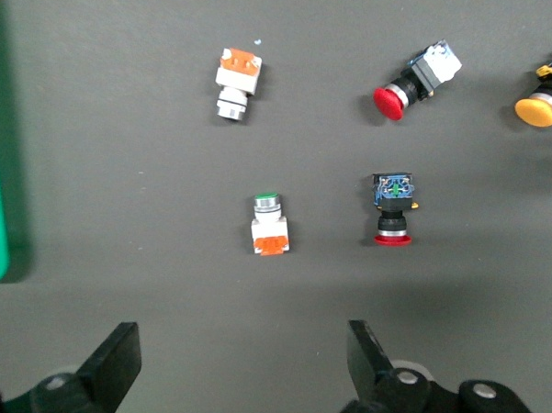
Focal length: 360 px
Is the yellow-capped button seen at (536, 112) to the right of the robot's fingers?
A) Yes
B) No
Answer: A
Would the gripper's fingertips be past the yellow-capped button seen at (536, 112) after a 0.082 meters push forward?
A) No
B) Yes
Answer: A
